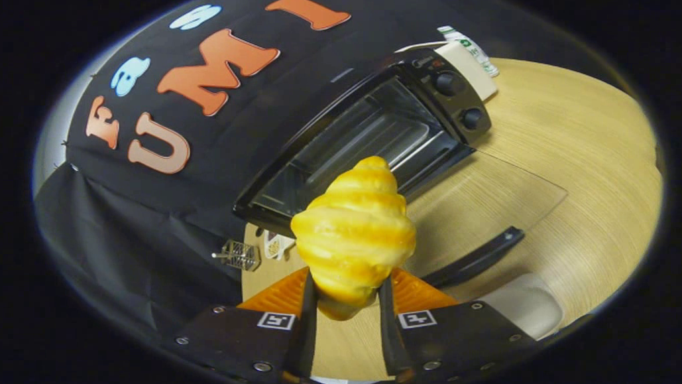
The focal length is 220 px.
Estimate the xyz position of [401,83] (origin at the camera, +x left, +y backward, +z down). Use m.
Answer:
(-0.062, -0.191, -0.128)

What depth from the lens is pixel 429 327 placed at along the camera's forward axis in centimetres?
6.0

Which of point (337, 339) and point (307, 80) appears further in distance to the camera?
point (307, 80)

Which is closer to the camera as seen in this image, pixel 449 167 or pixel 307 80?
pixel 449 167

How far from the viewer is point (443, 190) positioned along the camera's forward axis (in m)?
0.268

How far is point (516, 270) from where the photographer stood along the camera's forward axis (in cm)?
14.4

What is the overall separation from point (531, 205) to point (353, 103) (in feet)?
0.742

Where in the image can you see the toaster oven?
(376, 132)

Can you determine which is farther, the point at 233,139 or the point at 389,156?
the point at 233,139

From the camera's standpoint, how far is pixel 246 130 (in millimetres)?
653

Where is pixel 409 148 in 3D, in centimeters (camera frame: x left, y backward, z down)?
(-8.7, -25.9, -6.4)

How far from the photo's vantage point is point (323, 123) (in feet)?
0.697

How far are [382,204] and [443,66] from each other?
0.186 m

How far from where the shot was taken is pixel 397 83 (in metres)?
0.192

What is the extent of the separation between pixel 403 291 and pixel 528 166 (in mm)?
225

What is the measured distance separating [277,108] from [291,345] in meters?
0.701

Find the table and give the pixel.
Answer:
(580, 144)

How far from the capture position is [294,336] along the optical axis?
0.201 feet

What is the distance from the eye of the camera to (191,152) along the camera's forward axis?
25.25 inches
